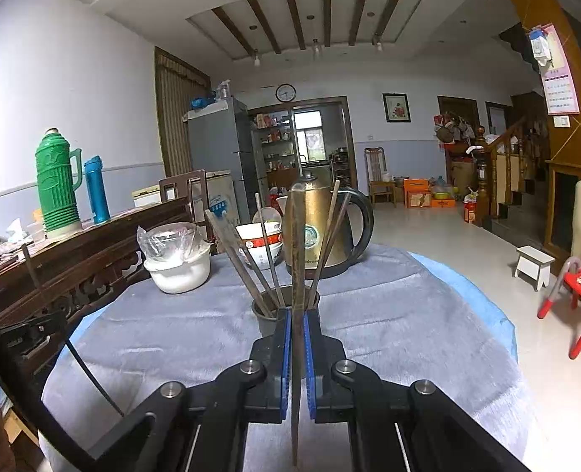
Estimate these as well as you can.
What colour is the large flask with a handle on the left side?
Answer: The flask is green.
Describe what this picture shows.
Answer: A black gripper holds a thin stick upright over a cloth-covered table with a holder of sticks, a kettle and bowls, in a high-ceilinged room with a staircase and furniture behind.
How far is the spot at (407,123) from where the picture was taken, in feet? Roughly is fine.
Answer: ~13 feet.
i need the depth for the spot at (422,122)
Answer in feet. Roughly is fine.
Answer: ~13 feet.
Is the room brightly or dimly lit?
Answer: The room is brightly lit.
